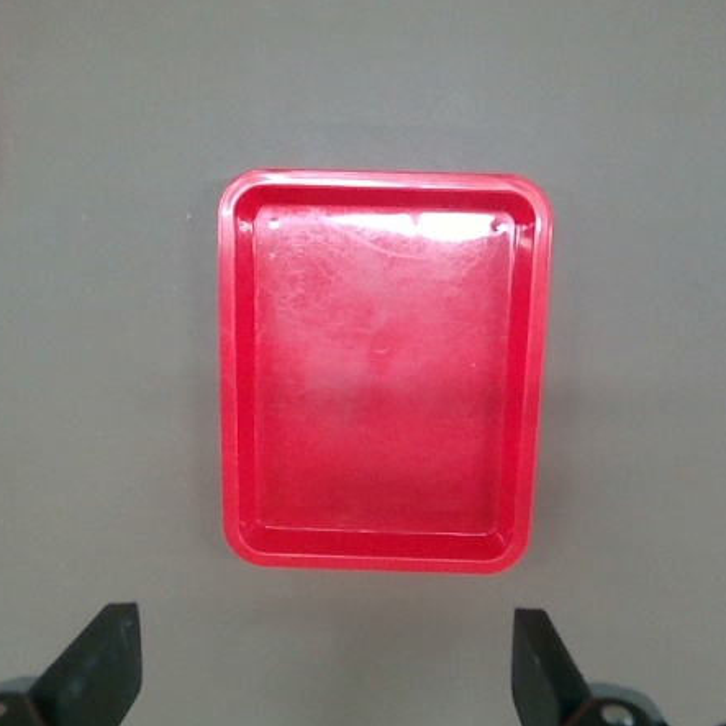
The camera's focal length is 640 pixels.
How wide must the gripper open to fit around the red tray @ 382,294, in cm?
Around 26.1 cm across.
Compute the depth of the red tray @ 382,294 in camera coordinates. In cm, please.
53.9 cm or so.
